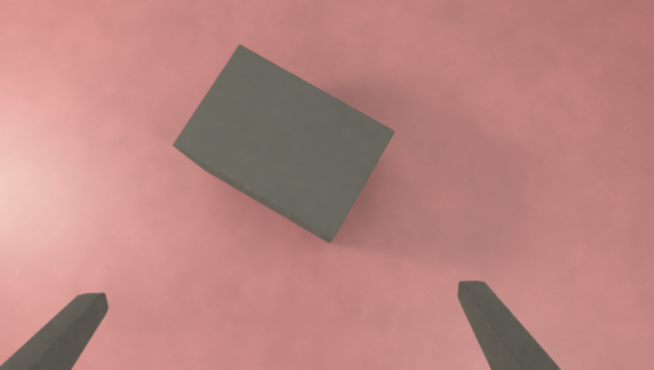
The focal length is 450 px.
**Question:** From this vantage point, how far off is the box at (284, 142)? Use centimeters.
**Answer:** I'd say 27.8 cm.

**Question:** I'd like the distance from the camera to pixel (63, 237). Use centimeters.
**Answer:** It's roughly 34.5 cm from the lens.

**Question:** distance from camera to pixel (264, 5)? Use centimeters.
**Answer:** That's 38.1 cm.

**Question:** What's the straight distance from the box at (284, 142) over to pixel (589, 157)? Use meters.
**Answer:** Just about 0.257 m.

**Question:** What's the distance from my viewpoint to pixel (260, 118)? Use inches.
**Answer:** Roughly 11.0 in.

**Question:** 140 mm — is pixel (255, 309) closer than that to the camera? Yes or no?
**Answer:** no

